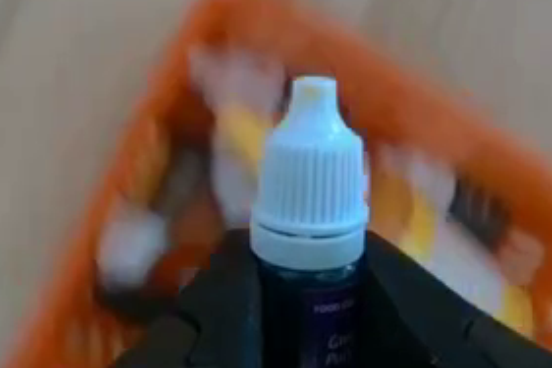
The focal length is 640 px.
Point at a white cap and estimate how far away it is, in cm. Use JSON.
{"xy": [311, 170], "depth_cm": 8.5}
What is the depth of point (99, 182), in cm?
18.1
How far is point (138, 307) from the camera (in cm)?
17.4
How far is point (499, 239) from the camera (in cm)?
18.9
